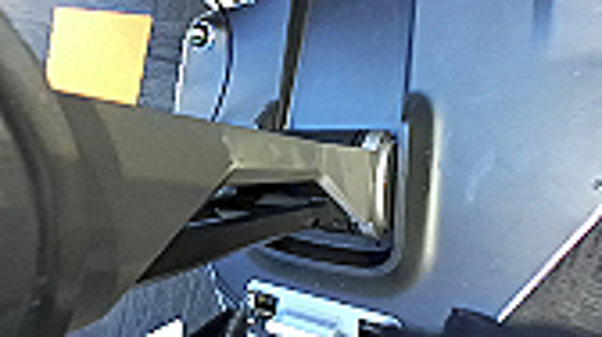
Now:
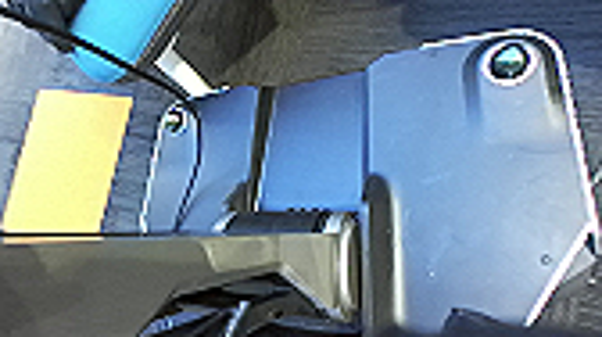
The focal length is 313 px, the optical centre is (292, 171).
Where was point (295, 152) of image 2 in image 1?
[329, 70]
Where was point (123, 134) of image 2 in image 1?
[145, 54]
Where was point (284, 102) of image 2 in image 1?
[317, 14]
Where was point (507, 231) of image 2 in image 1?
[558, 155]
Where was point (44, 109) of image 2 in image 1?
[63, 25]
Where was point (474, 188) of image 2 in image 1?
[528, 109]
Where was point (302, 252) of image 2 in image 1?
[340, 164]
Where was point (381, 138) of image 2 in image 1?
[428, 53]
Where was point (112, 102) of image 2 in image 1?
[131, 19]
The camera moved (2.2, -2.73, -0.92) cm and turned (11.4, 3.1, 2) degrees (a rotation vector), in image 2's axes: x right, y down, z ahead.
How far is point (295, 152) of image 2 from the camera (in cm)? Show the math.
In image 1: (329, 70)
Lens distortion: small
Corrected for the turn = (329, 70) rotated by (-11.4, -3.1, -2) degrees = (308, 135)
Parallax in y = 135 - 152 = -17 px
Pixels from centre = 135 - 171 = -36 px
Depth = (focal length · move down - pixels from centre · move ahead) / parallax = (313 · (-2.73) - (-36) · (-0.92)) / (-17) = (-854.49 - 33.12) / (-17) = -887.61 / (-17) = 52.2 cm
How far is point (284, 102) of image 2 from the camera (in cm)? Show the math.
In image 1: (317, 14)
Lens distortion: small
Corrected for the turn = (317, 14) rotated by (-11.4, -3.1, -2) degrees = (295, 86)
Parallax in y = 86 - 102 = -16 px
Pixels from centre = 86 - 171 = -85 px
Depth = (focal length · move down - pixels from centre · move ahead) / parallax = (313 · (-2.73) - (-85) · (-0.92)) / (-16) = (-854.49 - 78.2) / (-16) = -932.69 / (-16) = 58.3 cm
